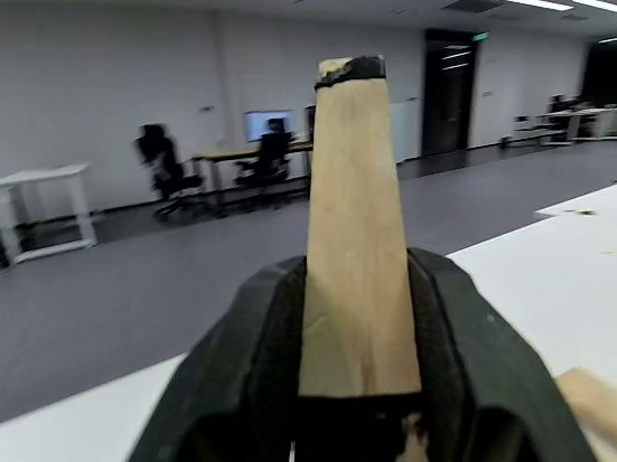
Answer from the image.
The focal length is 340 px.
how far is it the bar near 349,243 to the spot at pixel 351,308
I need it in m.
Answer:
About 0.018 m.
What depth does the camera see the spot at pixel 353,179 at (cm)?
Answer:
About 10.0 cm.
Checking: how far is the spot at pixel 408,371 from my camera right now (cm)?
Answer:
About 7.2 cm.
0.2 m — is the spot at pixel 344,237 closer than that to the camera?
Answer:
Yep.
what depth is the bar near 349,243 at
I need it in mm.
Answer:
About 90 mm.
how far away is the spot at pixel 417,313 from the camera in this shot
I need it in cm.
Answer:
About 7.7 cm.
